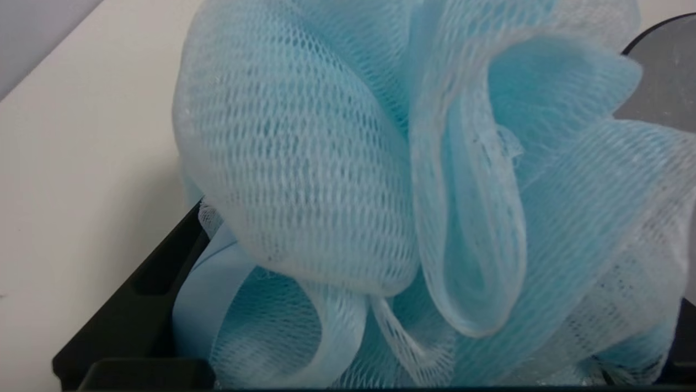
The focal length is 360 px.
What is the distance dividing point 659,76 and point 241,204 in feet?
0.746

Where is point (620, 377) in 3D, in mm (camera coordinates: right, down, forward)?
(54, 36, 70)

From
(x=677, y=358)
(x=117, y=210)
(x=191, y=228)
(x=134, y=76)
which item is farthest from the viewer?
(x=134, y=76)

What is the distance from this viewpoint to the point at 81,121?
15.8 cm

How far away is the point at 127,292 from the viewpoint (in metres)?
0.074

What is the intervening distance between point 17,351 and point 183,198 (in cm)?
7.8

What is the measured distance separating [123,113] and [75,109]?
0.069 feet

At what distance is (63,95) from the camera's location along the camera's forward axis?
0.528 feet

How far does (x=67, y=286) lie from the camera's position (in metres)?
0.137

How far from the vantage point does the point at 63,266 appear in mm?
139

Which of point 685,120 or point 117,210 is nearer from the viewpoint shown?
point 117,210

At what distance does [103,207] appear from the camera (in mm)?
148

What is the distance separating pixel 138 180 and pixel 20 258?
0.052 meters

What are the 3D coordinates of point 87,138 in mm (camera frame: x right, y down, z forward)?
(-116, -26, 156)

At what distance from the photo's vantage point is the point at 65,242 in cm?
14.2

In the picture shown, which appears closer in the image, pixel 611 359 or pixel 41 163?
pixel 611 359

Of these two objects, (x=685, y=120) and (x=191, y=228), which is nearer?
(x=191, y=228)

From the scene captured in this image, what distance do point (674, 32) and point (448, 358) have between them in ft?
0.752

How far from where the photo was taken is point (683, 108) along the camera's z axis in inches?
7.30

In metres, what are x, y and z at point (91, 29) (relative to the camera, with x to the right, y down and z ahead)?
(-0.128, -0.083, 0.174)

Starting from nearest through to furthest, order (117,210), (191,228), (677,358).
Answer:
(677,358)
(191,228)
(117,210)

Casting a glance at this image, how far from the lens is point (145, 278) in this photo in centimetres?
7.9

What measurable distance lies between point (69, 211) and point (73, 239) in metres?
0.012
